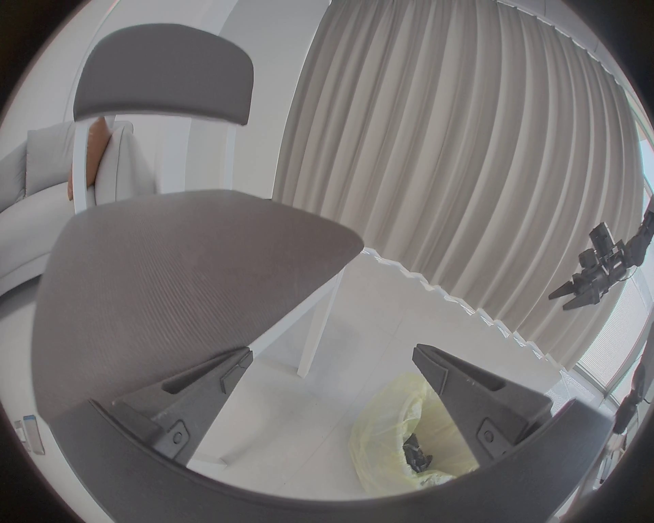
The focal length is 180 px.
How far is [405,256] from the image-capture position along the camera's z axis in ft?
4.373

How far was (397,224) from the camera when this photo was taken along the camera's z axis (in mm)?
1259

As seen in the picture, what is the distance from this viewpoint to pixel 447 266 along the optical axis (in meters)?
1.149

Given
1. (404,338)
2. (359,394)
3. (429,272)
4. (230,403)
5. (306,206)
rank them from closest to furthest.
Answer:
(230,403) < (359,394) < (404,338) < (429,272) < (306,206)

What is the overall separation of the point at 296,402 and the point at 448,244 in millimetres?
1280

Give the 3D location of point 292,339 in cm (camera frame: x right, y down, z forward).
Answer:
(-16.5, 36.3, 75.8)

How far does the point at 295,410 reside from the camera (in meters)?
0.467

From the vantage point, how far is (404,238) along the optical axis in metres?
1.310

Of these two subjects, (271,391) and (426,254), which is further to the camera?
(426,254)

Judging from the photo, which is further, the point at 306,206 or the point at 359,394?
the point at 306,206

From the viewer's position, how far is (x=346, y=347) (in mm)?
788

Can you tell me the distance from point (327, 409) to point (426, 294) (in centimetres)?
114.3

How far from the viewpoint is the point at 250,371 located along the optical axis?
0.559 meters

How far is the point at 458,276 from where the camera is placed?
1.085 meters

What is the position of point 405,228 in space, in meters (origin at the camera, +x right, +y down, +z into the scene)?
(0.595, -0.248, 1.275)

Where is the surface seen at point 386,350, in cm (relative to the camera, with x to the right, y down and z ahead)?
(29.3, 45.3, 81.0)

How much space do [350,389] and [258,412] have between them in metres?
0.345

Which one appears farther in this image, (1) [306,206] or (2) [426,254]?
(1) [306,206]

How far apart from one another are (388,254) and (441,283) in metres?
0.469

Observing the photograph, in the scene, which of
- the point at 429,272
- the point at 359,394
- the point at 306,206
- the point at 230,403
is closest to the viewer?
the point at 230,403

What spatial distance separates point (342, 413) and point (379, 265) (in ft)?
3.781

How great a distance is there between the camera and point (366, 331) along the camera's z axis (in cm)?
91.9

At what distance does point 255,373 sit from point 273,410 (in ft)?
0.509
